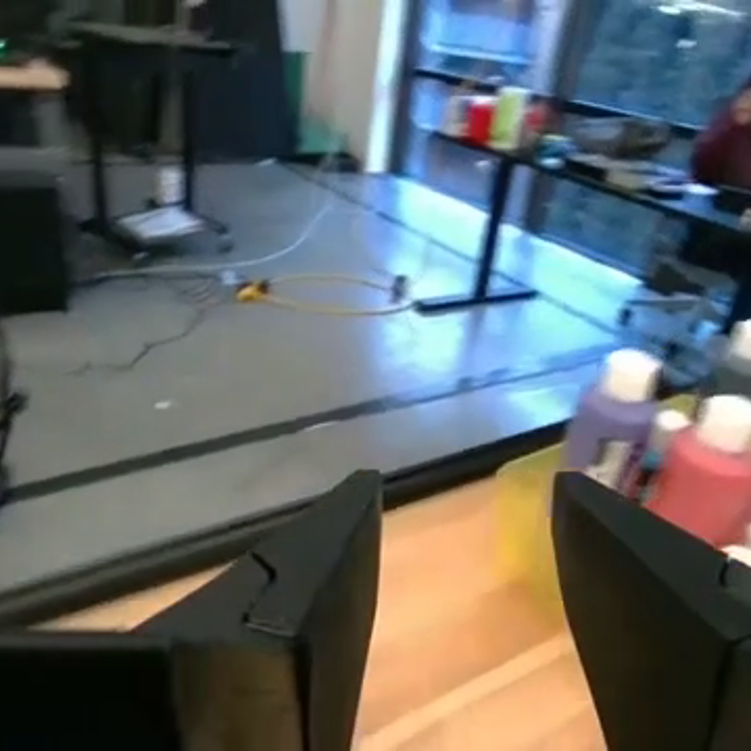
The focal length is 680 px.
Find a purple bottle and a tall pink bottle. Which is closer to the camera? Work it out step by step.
Purple bottle: pixel (616, 409), depth ≈ 39.6 cm
Tall pink bottle: pixel (710, 472), depth ≈ 35.7 cm
Compare the depths: 35.7 < 39.6
Answer: tall pink bottle
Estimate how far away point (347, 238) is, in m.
3.90
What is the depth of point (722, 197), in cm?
213.5
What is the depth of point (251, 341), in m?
2.62
